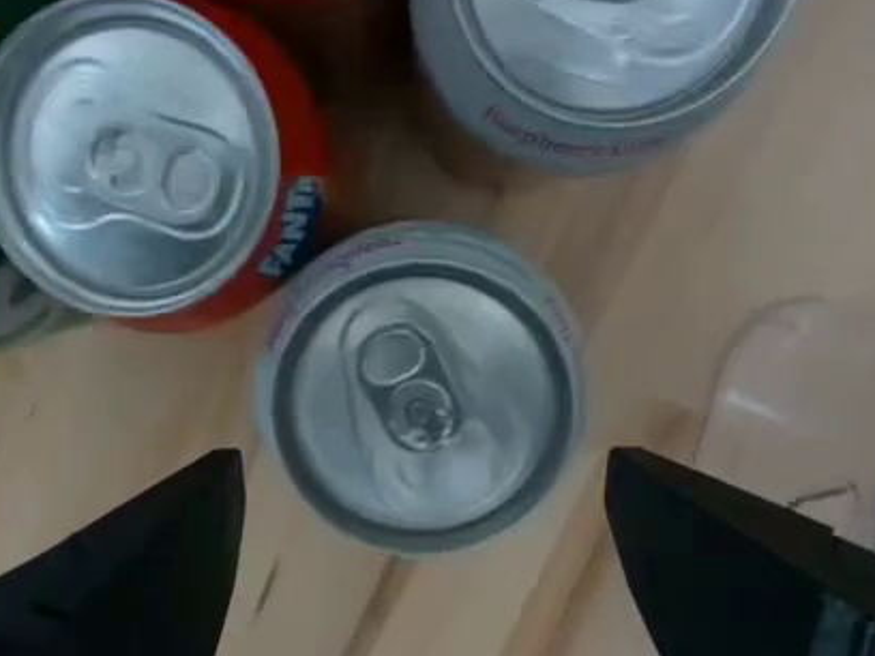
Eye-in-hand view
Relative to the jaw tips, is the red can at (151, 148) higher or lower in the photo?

The red can at (151, 148) is higher in the photo.

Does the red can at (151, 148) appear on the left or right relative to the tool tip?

Left, that's it.

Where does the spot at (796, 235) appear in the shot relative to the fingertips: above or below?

The spot at (796, 235) appears above the fingertips in the shot.

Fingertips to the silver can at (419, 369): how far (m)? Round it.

roughly 0.02 meters

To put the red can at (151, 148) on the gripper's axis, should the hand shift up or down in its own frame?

It's up.

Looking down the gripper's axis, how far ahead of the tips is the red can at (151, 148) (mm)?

Roughly 26 millimeters.

